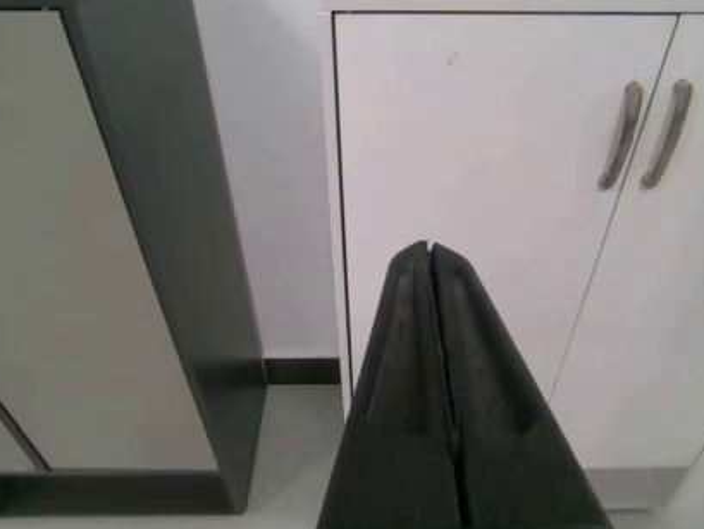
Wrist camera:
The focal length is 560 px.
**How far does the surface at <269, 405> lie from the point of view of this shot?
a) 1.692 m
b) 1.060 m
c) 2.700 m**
b) 1.060 m

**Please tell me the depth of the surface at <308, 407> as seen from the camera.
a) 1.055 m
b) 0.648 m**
a) 1.055 m

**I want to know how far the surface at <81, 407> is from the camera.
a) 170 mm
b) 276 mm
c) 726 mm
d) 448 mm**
c) 726 mm

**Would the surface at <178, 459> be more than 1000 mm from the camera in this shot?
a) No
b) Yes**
a) No

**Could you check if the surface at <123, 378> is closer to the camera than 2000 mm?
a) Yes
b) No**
a) Yes

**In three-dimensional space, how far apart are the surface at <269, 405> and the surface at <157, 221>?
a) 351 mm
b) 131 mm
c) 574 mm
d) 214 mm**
c) 574 mm

